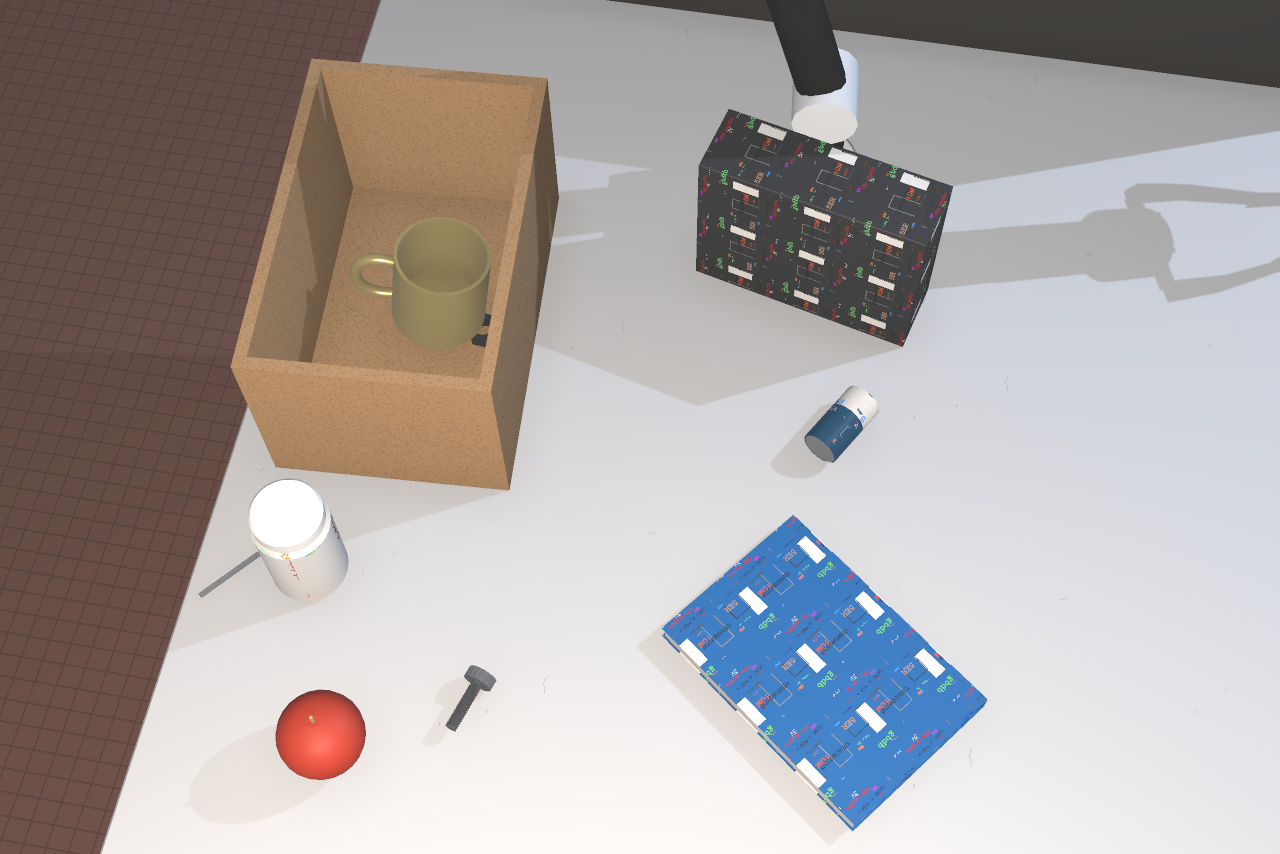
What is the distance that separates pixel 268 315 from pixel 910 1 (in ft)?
2.231

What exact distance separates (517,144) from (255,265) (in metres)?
1.106

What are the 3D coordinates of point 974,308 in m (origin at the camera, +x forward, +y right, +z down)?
(1.522, 0.295, -0.104)

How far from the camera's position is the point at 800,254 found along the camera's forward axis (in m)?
1.451

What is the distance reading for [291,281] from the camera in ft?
4.645

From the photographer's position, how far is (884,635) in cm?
136.2

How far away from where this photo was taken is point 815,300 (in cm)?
150.1

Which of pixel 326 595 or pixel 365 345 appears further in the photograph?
pixel 365 345

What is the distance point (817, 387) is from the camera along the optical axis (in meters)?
1.488

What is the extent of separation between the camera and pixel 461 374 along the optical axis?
1495 mm

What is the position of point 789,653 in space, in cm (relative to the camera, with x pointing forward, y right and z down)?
(135.6, 11.7, 17.8)

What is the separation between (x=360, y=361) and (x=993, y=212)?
0.585 meters

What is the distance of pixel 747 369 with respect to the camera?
149.7cm

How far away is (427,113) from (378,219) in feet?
0.443

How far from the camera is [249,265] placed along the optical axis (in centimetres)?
251.3

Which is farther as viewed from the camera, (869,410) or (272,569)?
(869,410)

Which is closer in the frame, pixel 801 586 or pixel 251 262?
pixel 801 586
